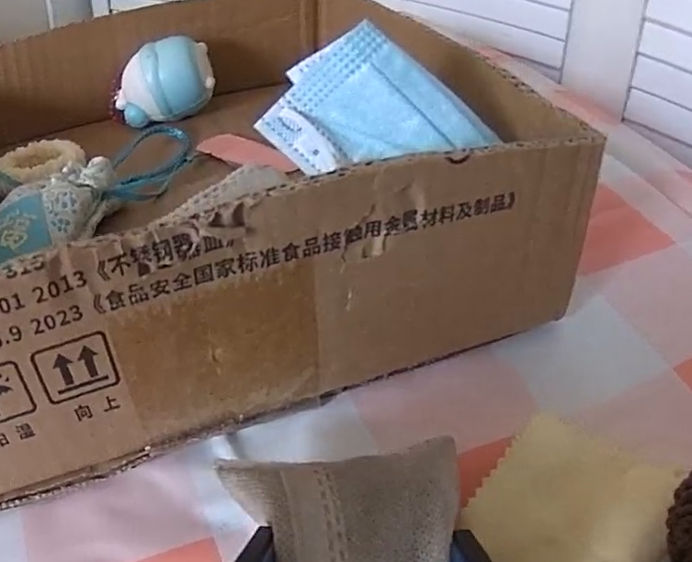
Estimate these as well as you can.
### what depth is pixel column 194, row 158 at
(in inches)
Relative to the camera, pixel column 194, row 158 sits at a depth of 12.4 inches.

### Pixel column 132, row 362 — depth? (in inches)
Looking through the camera, pixel column 132, row 362 is about 6.8 inches away.

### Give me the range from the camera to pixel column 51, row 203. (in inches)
Seen from the camera, pixel column 51, row 203 lies at a depth of 9.4 inches.

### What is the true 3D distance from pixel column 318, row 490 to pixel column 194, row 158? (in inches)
As the crow flies, pixel column 318, row 490 to pixel column 194, row 158 is 8.4 inches.

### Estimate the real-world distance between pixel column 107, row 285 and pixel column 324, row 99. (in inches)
A straight line from pixel column 107, row 285 to pixel column 324, row 99 would be 3.7 inches long.

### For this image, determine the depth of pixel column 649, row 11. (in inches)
The estimated depth of pixel column 649, row 11 from the camera is 15.3 inches.

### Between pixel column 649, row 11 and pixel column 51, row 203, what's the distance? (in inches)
The distance of pixel column 649, row 11 from pixel column 51, row 203 is about 14.5 inches.

